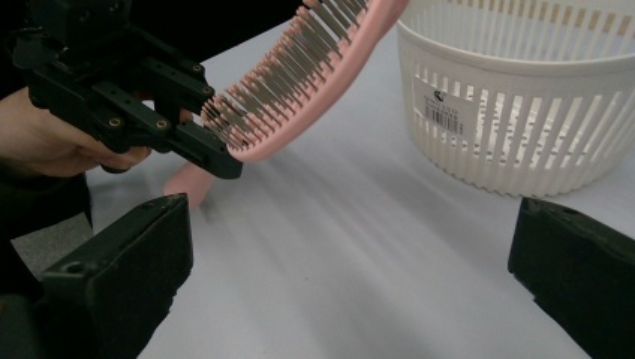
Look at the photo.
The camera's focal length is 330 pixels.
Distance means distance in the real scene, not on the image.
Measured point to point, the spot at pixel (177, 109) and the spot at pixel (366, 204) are 145 millimetres apart.
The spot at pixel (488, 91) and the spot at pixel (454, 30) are 133 millimetres apart.
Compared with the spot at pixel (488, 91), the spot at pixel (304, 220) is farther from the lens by 78 millimetres.
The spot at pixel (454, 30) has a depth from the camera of 269 millimetres.
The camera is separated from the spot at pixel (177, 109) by 213 millimetres.
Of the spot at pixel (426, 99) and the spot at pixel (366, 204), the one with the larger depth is the spot at pixel (366, 204).
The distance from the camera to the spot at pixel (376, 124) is 295 millimetres.
